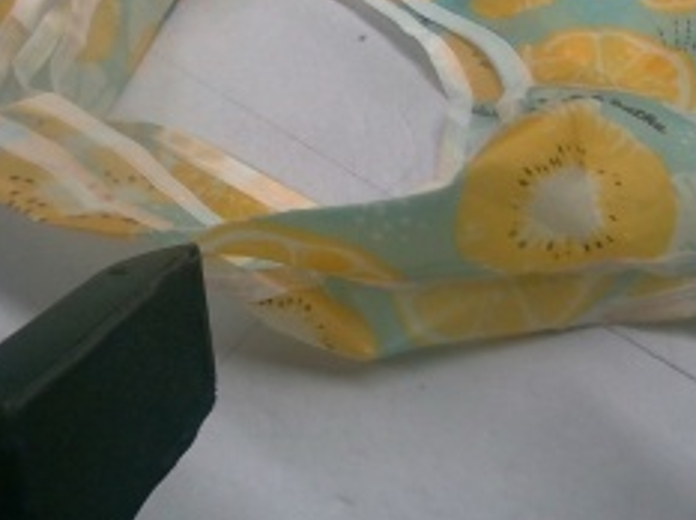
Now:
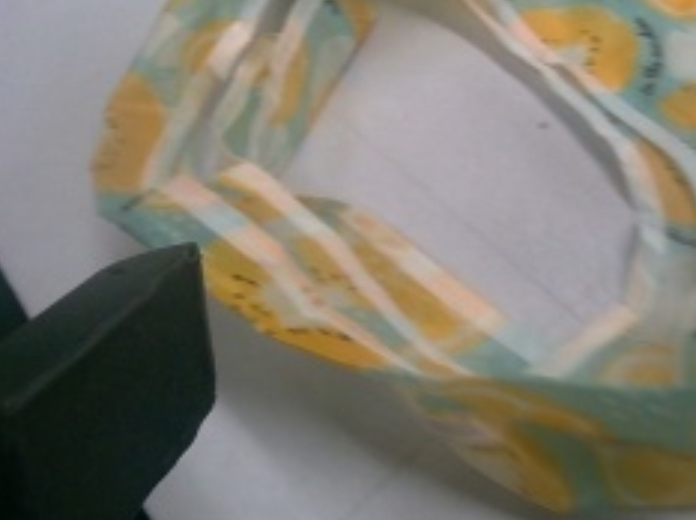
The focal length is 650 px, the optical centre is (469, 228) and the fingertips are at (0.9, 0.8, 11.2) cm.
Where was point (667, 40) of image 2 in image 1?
out of view
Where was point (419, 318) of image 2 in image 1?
[228, 212]
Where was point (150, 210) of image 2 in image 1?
out of view
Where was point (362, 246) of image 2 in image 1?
[183, 165]
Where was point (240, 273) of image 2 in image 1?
[17, 174]
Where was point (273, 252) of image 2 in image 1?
[58, 157]
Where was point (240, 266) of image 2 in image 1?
[18, 169]
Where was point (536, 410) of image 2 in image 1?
[307, 249]
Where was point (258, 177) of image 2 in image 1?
[57, 104]
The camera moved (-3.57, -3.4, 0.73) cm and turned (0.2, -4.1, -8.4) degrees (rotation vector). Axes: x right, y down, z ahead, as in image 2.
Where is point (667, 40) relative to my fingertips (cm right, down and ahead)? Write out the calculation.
In image 1: out of view, so can't triangulate
Depth ≈ 23.4 cm
Right of the camera = (x - centre x) * depth / focal length = (667 - 469) * 23.4 / 650 = 7.1 cm
Down from the camera = (y - centre y) * depth / focal length = (40 - 228) * 23.4 / 650 = -6.8 cm
From the fingertips = (right, down, depth) - fingertips = (7.1, -6.8, 23.4) - (0.9, 0.8, 11.2) = (6.2, -7.6, 12.2) cm
Between the fingers? no
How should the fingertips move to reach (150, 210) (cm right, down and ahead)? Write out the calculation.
In image 1: out of view, so can't triangulate
Depth ≈ 14.9 cm
Right of the camera = (x - centre x) * depth / focal length = (150 - 469) * 14.9 / 650 = -7.3 cm
Down from the camera = (y - centre y) * depth / focal length = (210 - 228) * 14.9 / 650 = -0.4 cm
From the fingertips = (right, down, depth) - fingertips = (-7.3, -0.4, 14.9) - (0.9, 0.8, 11.2) = (-8.2, -1.2, 3.7) cm
Between the fingers? no
